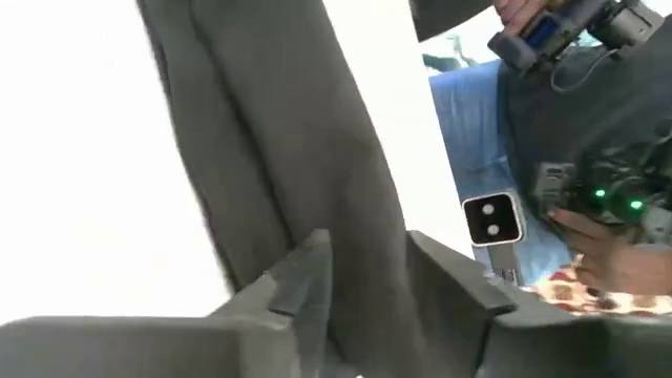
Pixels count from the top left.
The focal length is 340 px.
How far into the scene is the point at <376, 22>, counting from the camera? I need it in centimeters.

About 25.9 centimeters.

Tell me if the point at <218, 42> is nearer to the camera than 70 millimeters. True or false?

False.

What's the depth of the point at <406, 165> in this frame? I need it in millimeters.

About 246 millimeters.

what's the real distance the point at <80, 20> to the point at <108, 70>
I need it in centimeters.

About 1.6 centimeters.

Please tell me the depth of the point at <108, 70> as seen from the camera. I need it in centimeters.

About 10.9 centimeters.

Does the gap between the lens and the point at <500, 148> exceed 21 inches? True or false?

True.

